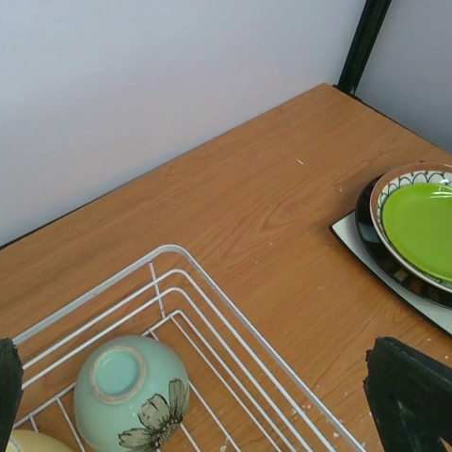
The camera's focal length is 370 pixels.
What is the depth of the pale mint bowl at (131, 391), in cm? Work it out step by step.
Real span ≈ 11.0 cm
Opposite edges: (74, 394), (188, 394)
Span in the image = 188 − 74 = 114 px
Depth = focal length × real span / span in the image = 370 × 11.0 / 114 = 35.7 cm
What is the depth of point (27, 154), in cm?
44.8
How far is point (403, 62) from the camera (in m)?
0.66
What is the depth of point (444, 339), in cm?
41.9
